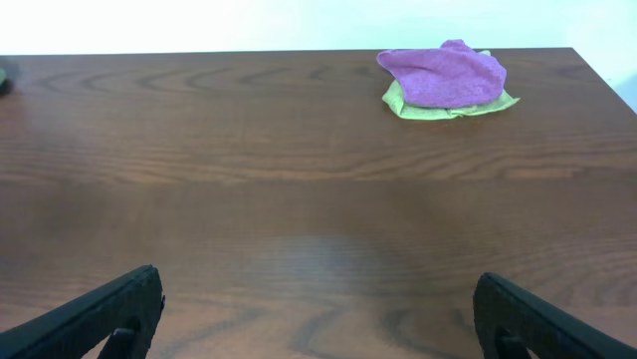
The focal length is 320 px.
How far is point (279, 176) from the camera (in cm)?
47.0
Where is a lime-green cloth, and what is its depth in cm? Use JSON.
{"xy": [410, 113], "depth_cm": 54.2}
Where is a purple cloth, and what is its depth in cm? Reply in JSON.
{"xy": [450, 78], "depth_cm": 54.4}
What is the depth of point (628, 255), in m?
0.389
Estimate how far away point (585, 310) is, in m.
0.350
